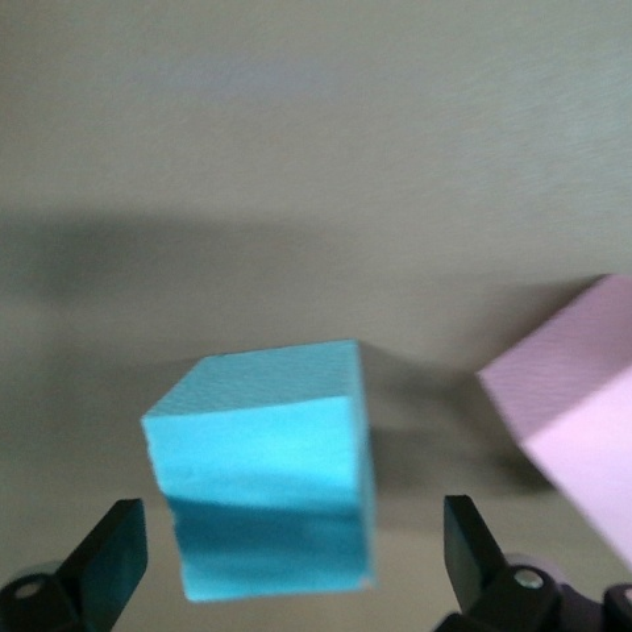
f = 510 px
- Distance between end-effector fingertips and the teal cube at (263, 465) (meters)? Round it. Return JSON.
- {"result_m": 0.04}
